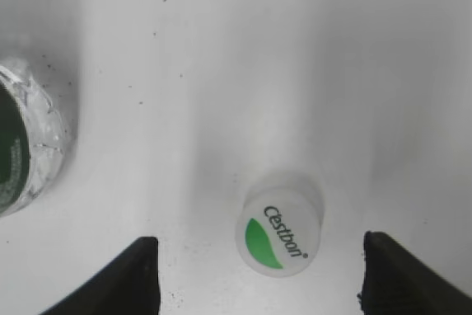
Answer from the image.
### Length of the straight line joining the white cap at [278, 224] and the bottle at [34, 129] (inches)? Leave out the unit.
3.5

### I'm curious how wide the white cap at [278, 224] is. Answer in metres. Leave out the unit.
0.031

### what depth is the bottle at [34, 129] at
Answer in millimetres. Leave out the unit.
137

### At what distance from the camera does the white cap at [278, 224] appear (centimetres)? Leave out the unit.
14.3

